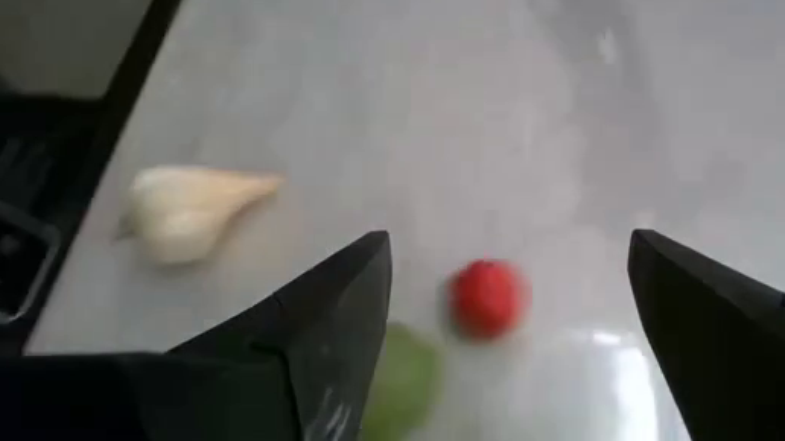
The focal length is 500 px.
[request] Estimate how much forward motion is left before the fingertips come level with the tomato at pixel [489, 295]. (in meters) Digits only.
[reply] 0.076
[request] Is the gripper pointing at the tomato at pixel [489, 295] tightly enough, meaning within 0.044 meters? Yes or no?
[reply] no
